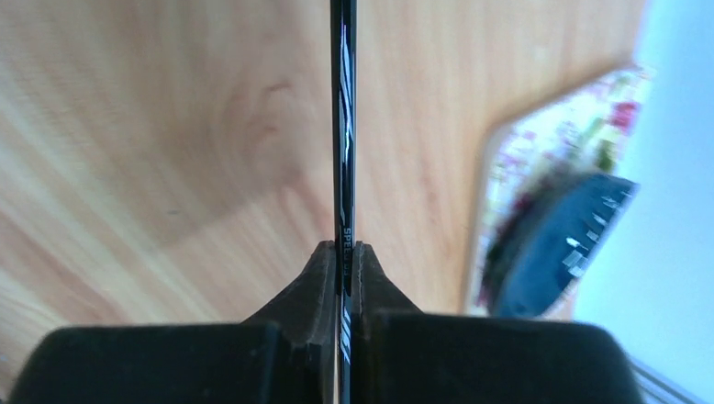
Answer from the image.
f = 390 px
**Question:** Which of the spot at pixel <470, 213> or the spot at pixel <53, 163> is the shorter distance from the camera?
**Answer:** the spot at pixel <53, 163>

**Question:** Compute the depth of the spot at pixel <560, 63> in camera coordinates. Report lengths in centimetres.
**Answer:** 28.1 cm

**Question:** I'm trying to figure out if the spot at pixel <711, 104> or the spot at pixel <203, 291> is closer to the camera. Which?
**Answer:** the spot at pixel <203, 291>

